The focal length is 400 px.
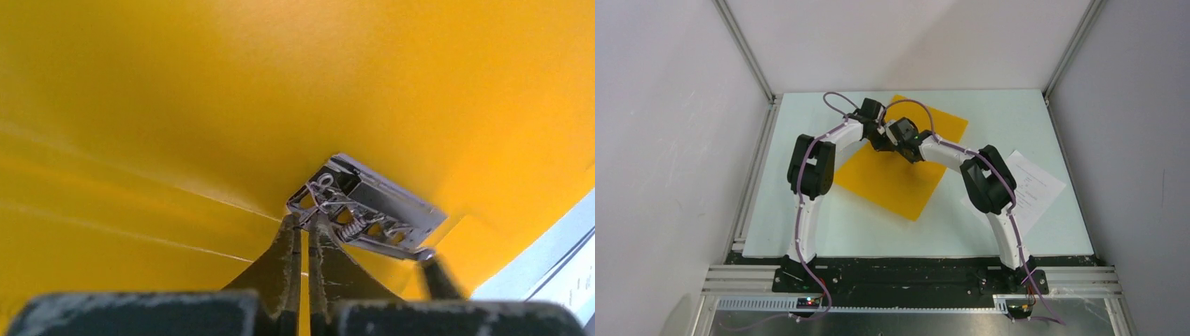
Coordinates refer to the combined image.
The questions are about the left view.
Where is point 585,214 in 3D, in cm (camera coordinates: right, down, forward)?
(25.6, 4.2, 34.7)

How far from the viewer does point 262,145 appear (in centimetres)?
13.6

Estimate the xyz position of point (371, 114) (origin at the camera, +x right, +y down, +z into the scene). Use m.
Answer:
(0.027, -0.020, 0.148)

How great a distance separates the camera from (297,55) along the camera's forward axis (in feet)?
0.409

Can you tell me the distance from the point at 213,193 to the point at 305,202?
0.035 metres

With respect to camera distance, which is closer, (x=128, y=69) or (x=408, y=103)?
(x=128, y=69)

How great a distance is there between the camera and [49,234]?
117 millimetres

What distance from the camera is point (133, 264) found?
13.2cm

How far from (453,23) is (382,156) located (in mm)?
55

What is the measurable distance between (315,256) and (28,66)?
0.083m

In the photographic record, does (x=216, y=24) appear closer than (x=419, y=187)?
Yes

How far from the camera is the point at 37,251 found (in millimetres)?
117

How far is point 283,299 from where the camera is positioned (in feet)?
0.243

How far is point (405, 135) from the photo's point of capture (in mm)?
160

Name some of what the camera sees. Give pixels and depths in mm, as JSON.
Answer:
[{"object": "metal clip", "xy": [369, 210], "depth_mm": 166}]

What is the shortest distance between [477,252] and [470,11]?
0.140 meters

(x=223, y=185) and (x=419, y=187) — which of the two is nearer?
(x=223, y=185)

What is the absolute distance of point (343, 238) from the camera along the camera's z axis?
166 mm
